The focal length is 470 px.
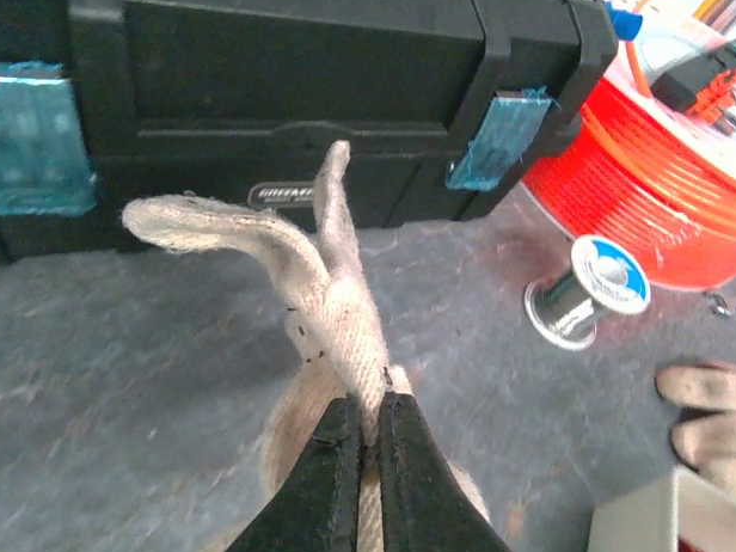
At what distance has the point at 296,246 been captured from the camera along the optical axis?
0.122m

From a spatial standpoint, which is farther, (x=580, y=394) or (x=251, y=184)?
(x=580, y=394)

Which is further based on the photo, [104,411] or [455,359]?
[455,359]

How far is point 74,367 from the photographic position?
10.04 inches

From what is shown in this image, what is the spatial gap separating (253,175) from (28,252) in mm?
142

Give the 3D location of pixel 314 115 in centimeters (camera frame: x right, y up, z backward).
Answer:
(-2.9, 8.7, -25.3)

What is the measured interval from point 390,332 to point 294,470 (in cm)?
25.7

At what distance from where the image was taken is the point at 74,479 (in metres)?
0.226

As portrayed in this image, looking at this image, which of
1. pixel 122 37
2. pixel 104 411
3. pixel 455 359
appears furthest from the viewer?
pixel 455 359

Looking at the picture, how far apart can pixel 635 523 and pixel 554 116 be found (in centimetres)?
23.9

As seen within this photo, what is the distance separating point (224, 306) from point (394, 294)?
0.396ft

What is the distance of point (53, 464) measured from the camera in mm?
227

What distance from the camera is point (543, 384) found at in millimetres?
334

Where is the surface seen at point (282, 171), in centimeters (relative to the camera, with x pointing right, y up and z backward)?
(-5.0, 6.2, -27.7)

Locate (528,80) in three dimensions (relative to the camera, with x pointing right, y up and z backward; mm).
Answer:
(94, 114, -268)

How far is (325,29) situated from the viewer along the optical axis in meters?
0.207

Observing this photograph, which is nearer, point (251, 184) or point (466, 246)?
point (251, 184)

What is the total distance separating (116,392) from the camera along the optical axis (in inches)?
9.98

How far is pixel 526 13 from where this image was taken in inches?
9.61

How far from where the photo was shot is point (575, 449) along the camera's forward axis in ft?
1.018

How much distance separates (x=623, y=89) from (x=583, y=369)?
216 millimetres

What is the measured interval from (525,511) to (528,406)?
0.070 meters

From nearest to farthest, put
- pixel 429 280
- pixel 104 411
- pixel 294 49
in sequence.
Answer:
pixel 294 49
pixel 104 411
pixel 429 280
